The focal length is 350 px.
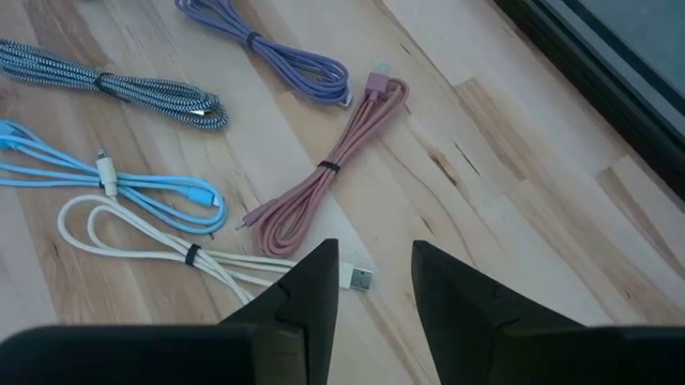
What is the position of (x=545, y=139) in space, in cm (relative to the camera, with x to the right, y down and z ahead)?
(15.6, -4.3, 27.3)

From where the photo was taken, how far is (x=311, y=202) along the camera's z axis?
23.1 centimetres

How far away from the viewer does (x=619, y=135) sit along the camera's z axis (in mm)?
280

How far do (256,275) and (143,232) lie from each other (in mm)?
77

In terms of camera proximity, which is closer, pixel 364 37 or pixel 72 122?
pixel 72 122

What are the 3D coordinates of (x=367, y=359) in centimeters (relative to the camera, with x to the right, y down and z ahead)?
(1.3, 9.7, 20.6)

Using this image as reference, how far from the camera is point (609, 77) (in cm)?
27.9

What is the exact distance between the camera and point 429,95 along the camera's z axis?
10.95 inches

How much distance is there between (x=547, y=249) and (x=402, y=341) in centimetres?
11.9

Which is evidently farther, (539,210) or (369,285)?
(539,210)

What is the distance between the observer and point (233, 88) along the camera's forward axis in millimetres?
265

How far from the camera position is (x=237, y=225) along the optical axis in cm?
22.8

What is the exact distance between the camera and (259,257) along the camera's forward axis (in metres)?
0.221

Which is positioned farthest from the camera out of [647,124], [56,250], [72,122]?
[647,124]

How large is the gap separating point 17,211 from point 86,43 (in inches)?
5.34

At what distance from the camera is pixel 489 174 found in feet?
0.845

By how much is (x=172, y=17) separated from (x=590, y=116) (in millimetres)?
348

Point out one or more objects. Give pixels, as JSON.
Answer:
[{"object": "pink cable", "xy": [333, 160]}]
